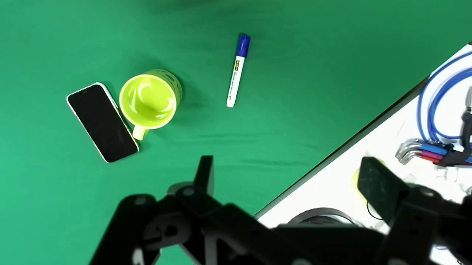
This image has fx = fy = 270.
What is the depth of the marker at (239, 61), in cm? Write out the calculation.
Real size ≈ 13.4 cm
Edge pixels: (230, 107), (245, 35)
Size in pixels = √((245 - 230)² + (107 - 35)²) = 74 px
Distance = focal length · real size / size in pixels = 270 · 13.4 / 74 = 48.9 cm
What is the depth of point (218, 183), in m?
0.582
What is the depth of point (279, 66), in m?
0.512
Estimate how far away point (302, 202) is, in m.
0.647
